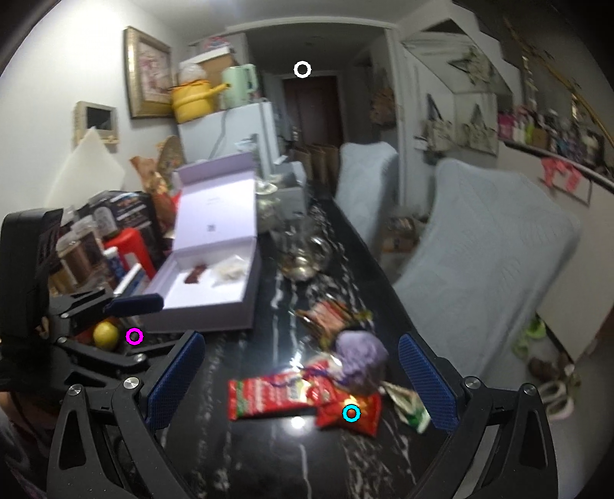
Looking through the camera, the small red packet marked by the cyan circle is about 20.9 cm away.
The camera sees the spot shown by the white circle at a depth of 286.0 cm.
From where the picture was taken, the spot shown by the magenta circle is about 36.7 cm away.
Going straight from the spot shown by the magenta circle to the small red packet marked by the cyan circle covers 41.5 cm.
